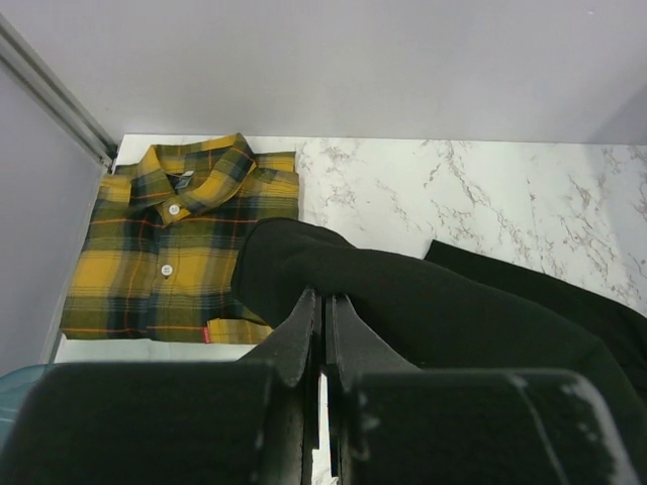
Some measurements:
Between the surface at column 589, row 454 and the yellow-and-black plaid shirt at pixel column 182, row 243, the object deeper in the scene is the yellow-and-black plaid shirt at pixel column 182, row 243.
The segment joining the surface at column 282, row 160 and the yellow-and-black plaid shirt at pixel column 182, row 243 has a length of 16.9cm.
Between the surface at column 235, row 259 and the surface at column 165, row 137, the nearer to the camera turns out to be the surface at column 235, row 259.
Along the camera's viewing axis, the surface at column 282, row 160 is 53.2cm out.
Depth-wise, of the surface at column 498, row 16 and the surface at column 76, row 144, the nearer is the surface at column 498, row 16.
